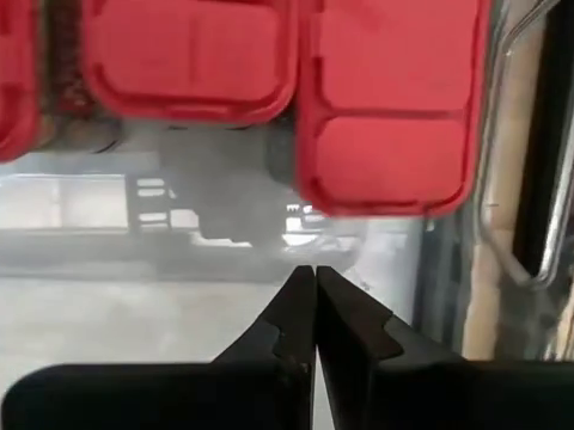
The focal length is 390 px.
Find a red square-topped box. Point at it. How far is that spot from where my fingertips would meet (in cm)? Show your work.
Where the fingertips would meet: at (319, 282), depth ≈ 10.9 cm
Red square-topped box: at (395, 51), depth ≈ 9.6 cm
Forward = object depth - fingertip depth = 9.6 - 10.9 = -1.3 cm
Right of the fingertips ≈ 1.8 cm
Down from the fingertips ≈ -5.9 cm
Straight-line distance = sqrt(forward^2 + right^2 + down^2) = sqrt((-1.3)^2 + 1.8^2 + (-5.9)^2) = 6.3 cm
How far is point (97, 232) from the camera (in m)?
0.178
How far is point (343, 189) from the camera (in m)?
0.099
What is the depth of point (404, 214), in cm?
10.4
